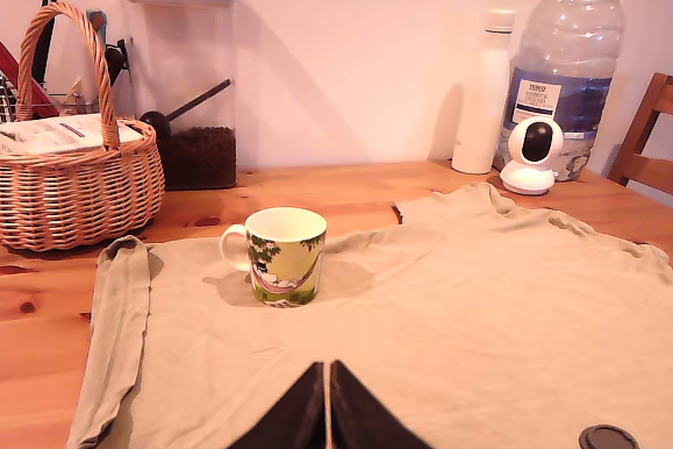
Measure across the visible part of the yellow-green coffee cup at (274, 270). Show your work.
Real span ≈ 10.5 cm
Edges: (274, 208), (274, 305)
Span in the image = 305 − 208 = 97 px
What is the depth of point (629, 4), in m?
0.898
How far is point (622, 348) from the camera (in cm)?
49.2
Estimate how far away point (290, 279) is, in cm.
51.7
